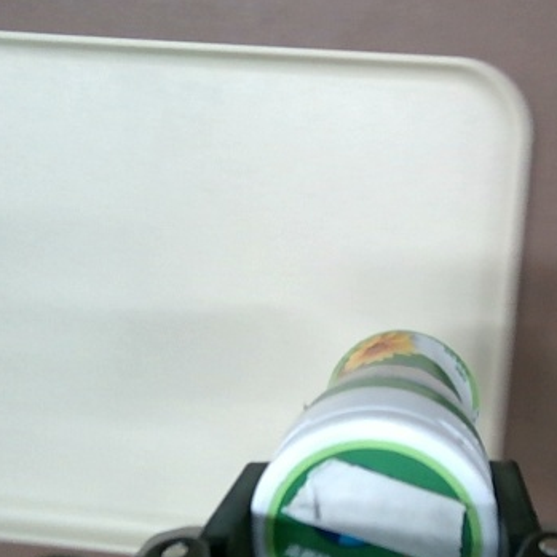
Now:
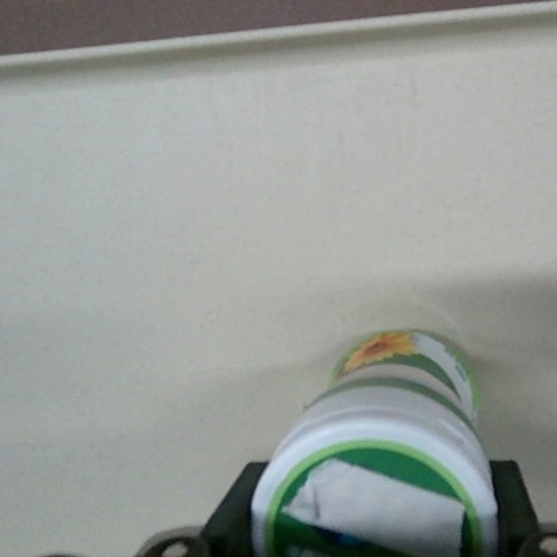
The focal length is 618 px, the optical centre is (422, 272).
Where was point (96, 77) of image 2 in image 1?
[2, 47]
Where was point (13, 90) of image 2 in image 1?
out of view
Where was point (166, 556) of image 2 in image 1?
on the gripper
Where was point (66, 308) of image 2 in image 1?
out of view
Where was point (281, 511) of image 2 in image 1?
moved
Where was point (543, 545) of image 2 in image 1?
on the gripper
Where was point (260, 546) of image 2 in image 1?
on the gripper
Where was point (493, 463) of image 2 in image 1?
on the gripper
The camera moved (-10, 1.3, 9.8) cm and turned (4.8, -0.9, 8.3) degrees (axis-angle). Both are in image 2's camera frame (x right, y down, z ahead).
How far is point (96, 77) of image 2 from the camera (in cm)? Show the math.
In image 1: (2, 47)
Lens distortion: too large to triangulate
Estimated depth ≈ 21.1 cm
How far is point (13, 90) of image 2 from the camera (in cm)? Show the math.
In image 1: out of view, so can't triangulate
Estimated depth ≈ 21.3 cm
